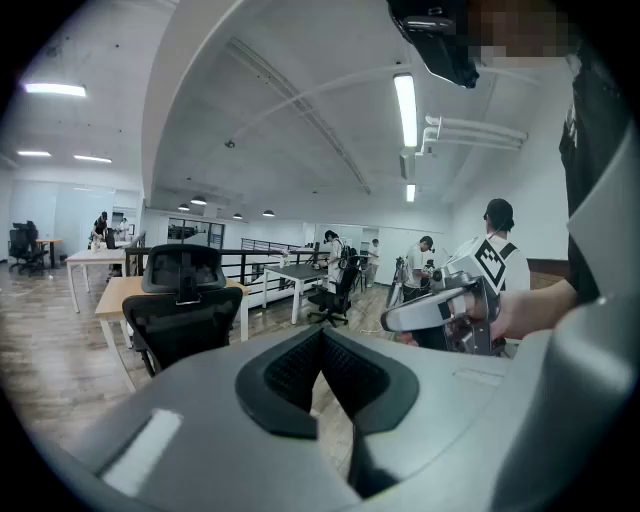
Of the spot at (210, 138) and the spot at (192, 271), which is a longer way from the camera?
The spot at (210, 138).
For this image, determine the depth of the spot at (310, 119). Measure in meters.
Roughly 2.15 metres.
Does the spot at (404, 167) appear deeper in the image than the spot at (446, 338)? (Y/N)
Y.
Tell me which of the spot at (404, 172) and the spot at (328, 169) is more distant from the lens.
The spot at (328, 169).
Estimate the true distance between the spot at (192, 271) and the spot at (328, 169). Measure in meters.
Roughly 4.67 metres.
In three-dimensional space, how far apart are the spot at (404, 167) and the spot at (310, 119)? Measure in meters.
Roughly 1.93 metres.
